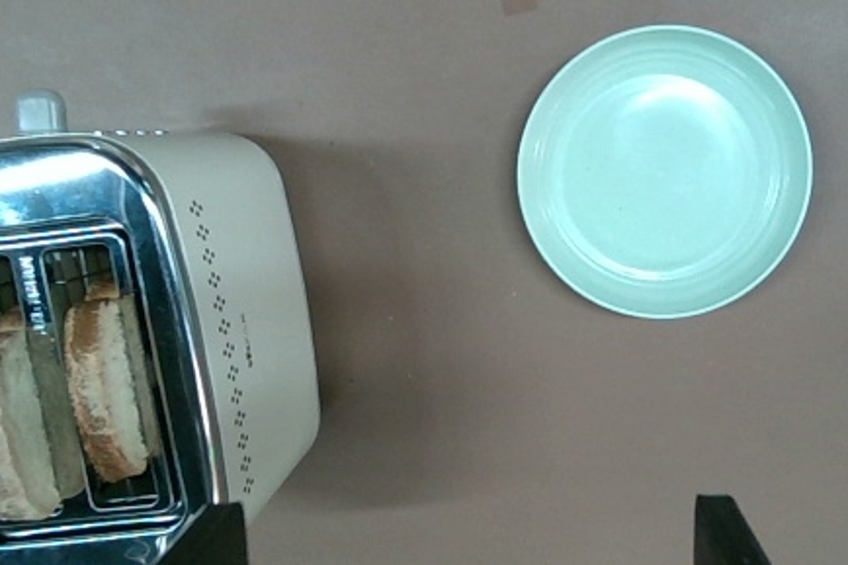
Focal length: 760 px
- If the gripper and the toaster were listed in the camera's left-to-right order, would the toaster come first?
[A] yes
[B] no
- A
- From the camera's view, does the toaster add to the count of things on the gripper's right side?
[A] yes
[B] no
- B
